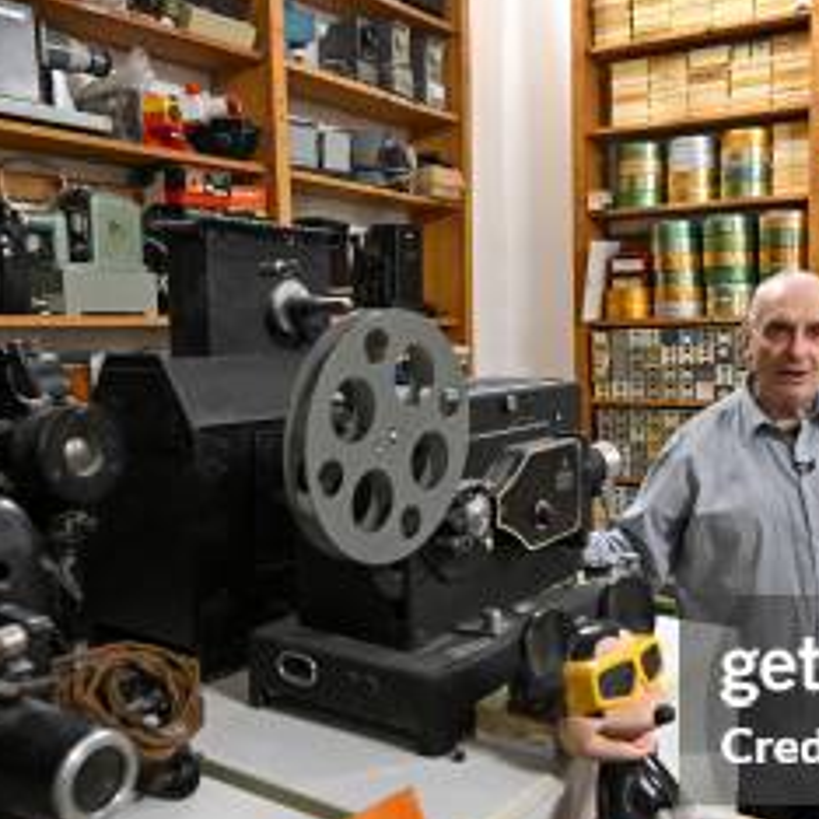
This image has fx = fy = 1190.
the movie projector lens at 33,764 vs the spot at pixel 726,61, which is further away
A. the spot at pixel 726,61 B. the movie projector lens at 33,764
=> A
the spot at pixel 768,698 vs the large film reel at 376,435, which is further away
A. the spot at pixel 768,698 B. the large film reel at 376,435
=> A
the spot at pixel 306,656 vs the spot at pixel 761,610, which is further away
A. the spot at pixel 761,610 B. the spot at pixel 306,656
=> A
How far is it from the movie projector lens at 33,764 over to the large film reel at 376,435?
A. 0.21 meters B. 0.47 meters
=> B
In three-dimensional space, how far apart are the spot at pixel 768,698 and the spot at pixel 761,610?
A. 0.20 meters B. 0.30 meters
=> A
